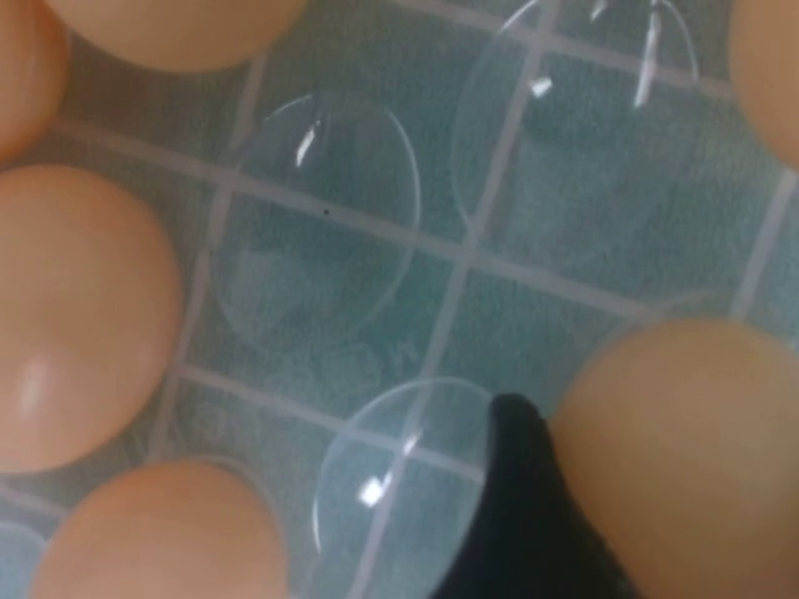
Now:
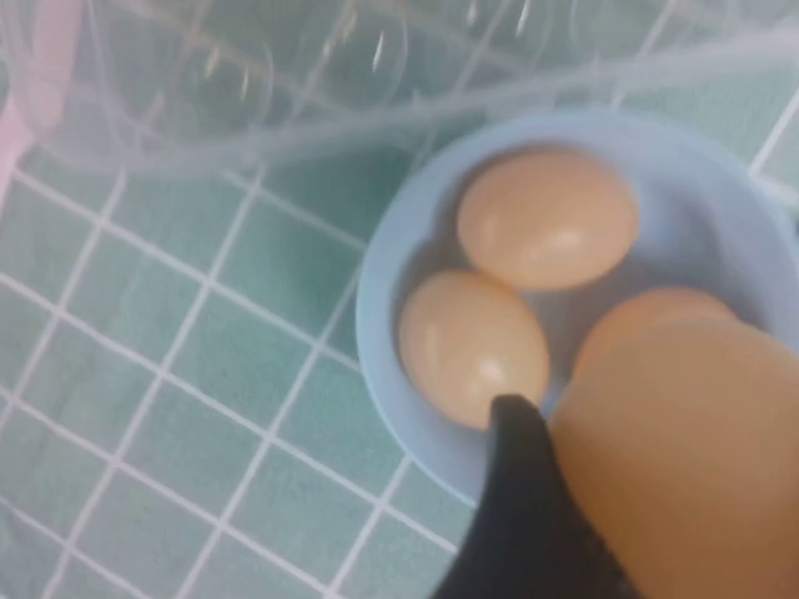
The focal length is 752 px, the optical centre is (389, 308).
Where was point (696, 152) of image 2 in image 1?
out of view
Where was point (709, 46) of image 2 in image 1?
out of view
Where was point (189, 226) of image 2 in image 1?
out of view
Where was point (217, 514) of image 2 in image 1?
out of view
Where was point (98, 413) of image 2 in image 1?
out of view
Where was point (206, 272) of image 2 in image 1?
out of view
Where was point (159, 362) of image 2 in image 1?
out of view
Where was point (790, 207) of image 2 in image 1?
out of view
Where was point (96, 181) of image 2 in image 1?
out of view
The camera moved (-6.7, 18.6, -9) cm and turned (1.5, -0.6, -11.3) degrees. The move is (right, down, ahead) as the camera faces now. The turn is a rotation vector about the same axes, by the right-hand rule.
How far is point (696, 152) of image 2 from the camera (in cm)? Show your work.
Same point in image 1: out of view, so can't triangulate
Estimated depth ≈ 20.3 cm
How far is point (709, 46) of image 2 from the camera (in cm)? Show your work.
Same point in image 1: out of view, so can't triangulate
Estimated depth ≈ 24.0 cm
